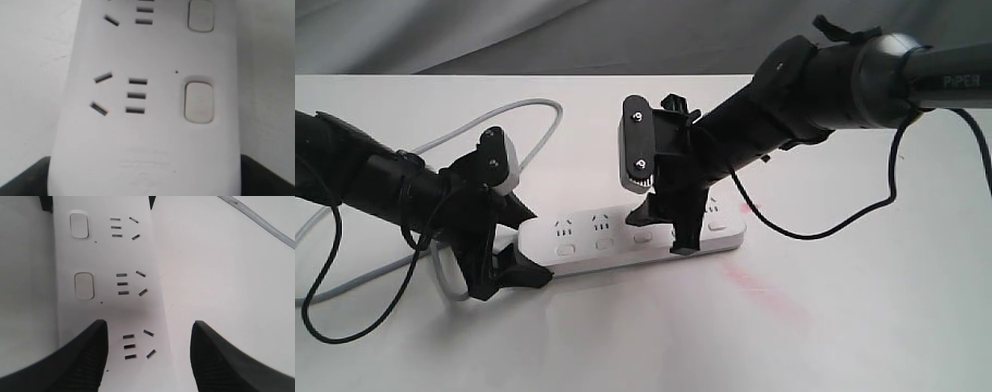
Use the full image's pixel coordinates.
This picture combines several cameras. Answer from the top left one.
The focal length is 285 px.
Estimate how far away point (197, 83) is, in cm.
10.9
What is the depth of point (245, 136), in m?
0.142
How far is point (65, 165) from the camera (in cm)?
9.8
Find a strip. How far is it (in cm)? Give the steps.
Pixel: (143, 159)
Edges: (61, 111), (237, 111)
Size in pixels = 237 − 61 = 176 px
Real size ≈ 6.6 cm
Depth = focal length × real size ÷ size in pixels = 285 × 6.6 ÷ 176 = 10.7 cm
